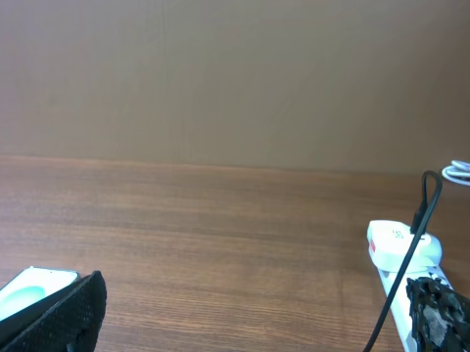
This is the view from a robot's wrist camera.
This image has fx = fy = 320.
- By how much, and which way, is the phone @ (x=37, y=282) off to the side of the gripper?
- It's 23.9cm left.
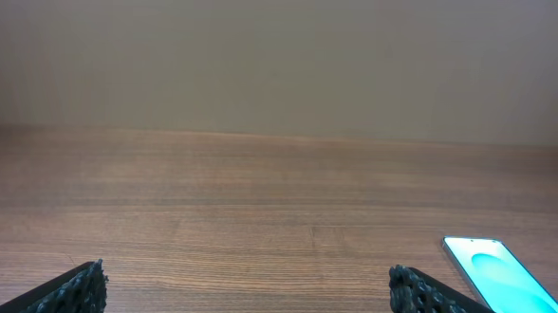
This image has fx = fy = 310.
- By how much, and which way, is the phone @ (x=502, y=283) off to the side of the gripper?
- It's 25.7cm right.
